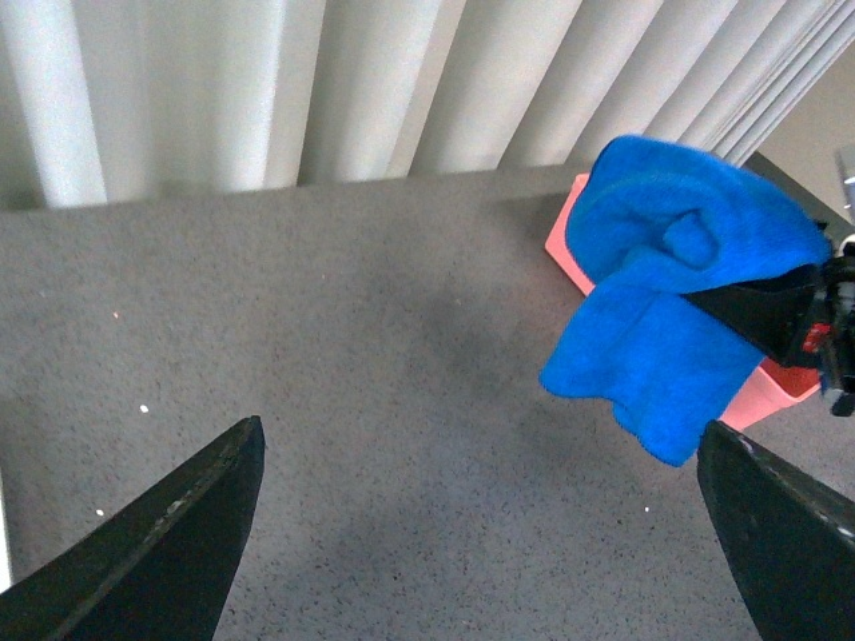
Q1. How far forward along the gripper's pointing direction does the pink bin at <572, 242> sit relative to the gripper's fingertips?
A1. 21.5 cm.

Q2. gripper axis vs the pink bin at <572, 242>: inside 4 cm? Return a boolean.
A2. False

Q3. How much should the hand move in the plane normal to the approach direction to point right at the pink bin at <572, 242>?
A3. Right: 7.5 cm, then down: 4.2 cm.

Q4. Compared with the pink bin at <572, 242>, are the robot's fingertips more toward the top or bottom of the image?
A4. Bottom.

